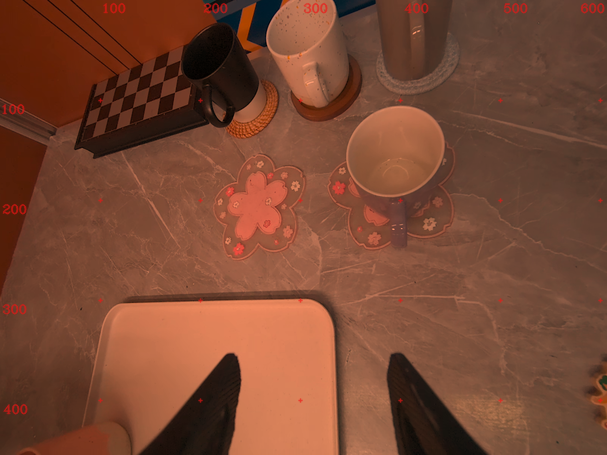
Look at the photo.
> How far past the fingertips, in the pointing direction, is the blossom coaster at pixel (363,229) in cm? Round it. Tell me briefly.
22 cm forward.
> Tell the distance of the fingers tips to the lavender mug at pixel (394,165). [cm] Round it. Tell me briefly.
About 27 cm from the lavender mug at pixel (394,165).
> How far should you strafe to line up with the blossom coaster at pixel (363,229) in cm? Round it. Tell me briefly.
Looks like 7 cm right.
